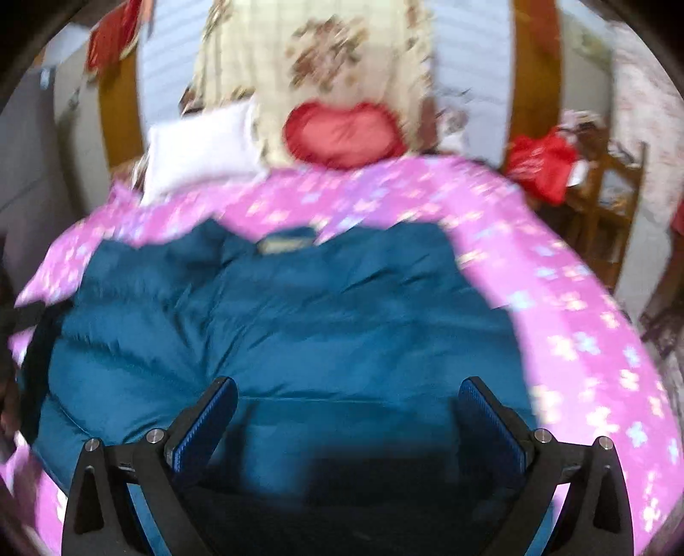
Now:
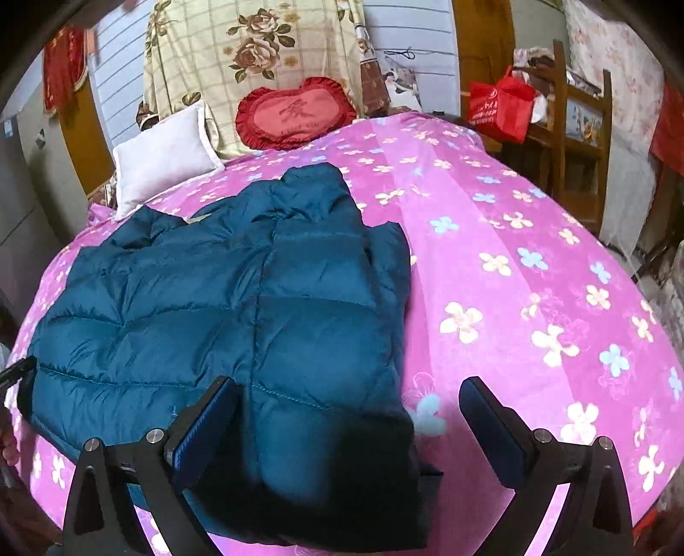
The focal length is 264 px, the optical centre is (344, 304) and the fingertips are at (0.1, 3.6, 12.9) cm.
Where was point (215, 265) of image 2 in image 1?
[356, 341]
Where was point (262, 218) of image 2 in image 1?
[378, 276]
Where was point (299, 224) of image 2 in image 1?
[430, 296]
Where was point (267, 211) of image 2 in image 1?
[383, 270]
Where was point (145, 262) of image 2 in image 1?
[236, 307]
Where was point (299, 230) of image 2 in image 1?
[438, 305]
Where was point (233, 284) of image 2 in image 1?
[387, 370]
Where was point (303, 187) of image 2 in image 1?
[425, 252]
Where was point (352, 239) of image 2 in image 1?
[496, 325]
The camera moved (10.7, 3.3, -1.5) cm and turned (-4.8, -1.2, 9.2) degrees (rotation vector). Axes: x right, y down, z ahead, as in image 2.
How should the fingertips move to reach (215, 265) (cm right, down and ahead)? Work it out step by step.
Match in image 1: (356, 341)
Lens distortion: too large to triangulate
Estimated depth ≈ 17.6 cm
Right of the camera ≈ -9.5 cm
Down from the camera ≈ -2.9 cm
From the fingertips = (right, down, depth) - fingertips = (-9.5, -2.9, 17.6) - (0.1, 3.6, 12.9) = (-9.6, -6.5, 4.7) cm
Would the fingertips close on that exact spot? no
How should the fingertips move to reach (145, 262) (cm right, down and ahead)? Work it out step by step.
Match in image 1: (236, 307)
Lens distortion: too large to triangulate
Estimated depth ≈ 19.2 cm
Right of the camera ≈ -18.5 cm
Down from the camera ≈ -3.9 cm
From the fingertips = (right, down, depth) - fingertips = (-18.5, -3.9, 19.2) - (0.1, 3.6, 12.9) = (-18.6, -7.5, 6.3) cm
Would the fingertips close on that exact spot? no
